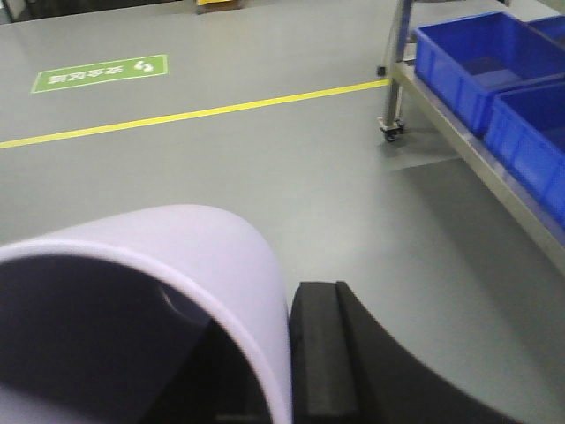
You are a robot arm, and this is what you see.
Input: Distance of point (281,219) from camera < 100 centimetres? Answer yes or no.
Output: no
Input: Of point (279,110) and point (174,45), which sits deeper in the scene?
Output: point (174,45)
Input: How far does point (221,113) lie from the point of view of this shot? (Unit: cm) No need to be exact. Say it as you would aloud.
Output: two hundred twenty-four centimetres
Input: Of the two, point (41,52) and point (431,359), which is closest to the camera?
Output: point (431,359)
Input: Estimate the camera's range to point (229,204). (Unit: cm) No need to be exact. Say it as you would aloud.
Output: one hundred seventy-three centimetres
